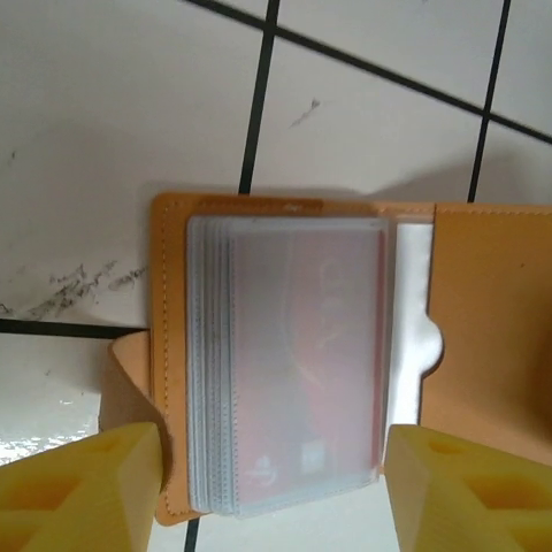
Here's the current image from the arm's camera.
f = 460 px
<question>Find the depth of the red VIP card at (308, 284).
A) 14 cm
B) 28 cm</question>
<answer>A)</answer>
<question>Report the longest visible dimension of the red VIP card at (308, 284).
A) 19 cm
B) 9 cm</question>
<answer>B)</answer>
